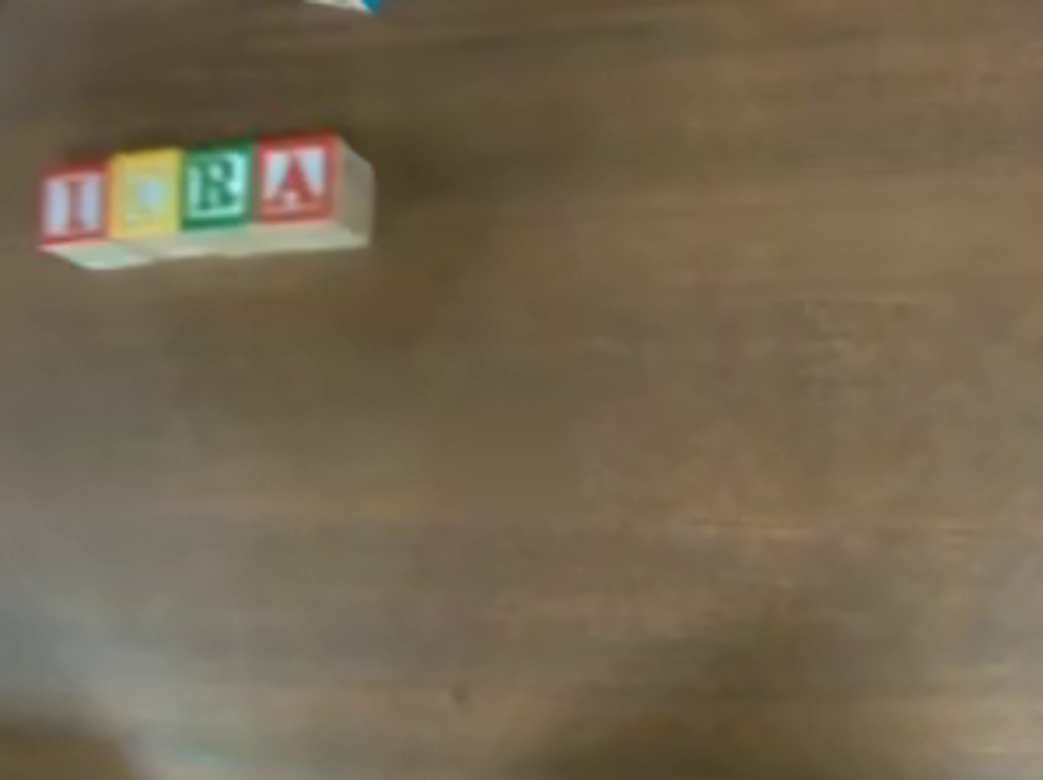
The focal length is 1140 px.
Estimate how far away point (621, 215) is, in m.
0.39
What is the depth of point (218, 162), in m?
0.40
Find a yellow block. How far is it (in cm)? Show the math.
Location: (141, 173)
Edge pixels: (145, 152), (145, 243)
Size in pixels = 243 - 152 = 91 px
Real size ≈ 3.3 cm
Distance from the camera = focal length × real size / size in pixels = 1140 × 3.3 / 91 = 41.3 cm
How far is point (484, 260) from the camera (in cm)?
40.0
